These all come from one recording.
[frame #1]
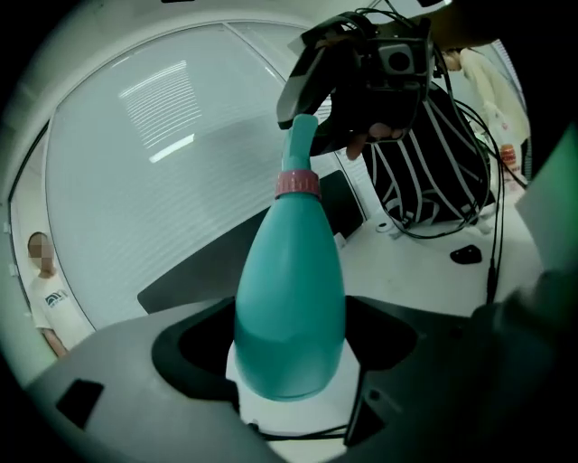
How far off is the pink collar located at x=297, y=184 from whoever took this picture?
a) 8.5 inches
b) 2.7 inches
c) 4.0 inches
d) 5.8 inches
b
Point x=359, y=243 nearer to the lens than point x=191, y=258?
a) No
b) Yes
a
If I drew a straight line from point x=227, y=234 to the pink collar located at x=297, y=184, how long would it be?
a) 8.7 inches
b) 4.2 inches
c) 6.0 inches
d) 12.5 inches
d
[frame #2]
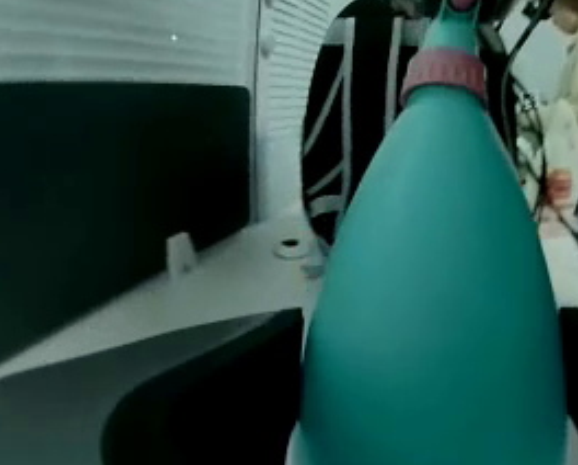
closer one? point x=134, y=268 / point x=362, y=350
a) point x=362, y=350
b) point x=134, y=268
a
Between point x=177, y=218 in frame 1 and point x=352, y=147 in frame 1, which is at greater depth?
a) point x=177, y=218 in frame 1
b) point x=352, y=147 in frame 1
a
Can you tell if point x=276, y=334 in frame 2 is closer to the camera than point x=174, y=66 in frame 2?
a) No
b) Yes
b
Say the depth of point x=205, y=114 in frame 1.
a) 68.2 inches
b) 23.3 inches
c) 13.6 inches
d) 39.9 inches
c
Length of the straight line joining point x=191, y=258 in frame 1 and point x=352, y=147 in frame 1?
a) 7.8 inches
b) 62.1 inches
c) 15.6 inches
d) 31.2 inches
c
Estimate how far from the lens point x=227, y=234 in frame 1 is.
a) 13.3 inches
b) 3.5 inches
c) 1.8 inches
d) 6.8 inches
a
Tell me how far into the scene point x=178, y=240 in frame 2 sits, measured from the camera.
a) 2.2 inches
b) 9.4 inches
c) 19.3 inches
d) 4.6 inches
c
